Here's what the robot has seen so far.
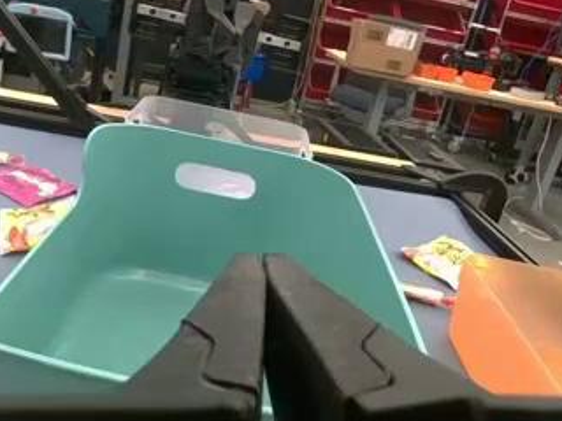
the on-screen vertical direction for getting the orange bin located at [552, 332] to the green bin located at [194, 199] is up
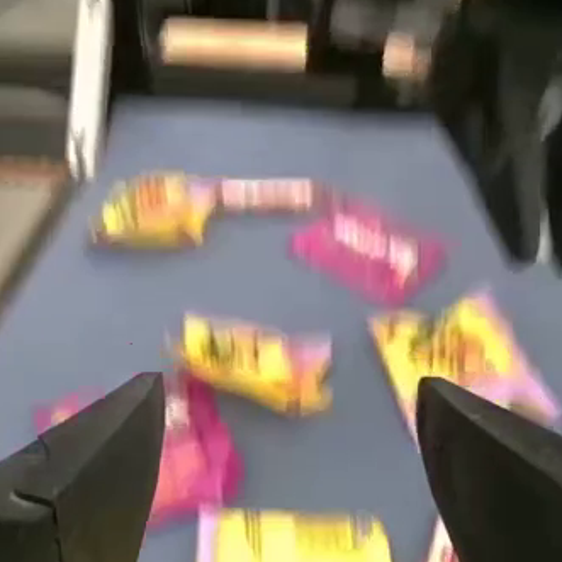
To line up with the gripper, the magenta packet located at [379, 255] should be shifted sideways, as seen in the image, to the left.
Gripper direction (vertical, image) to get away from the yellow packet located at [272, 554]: up.
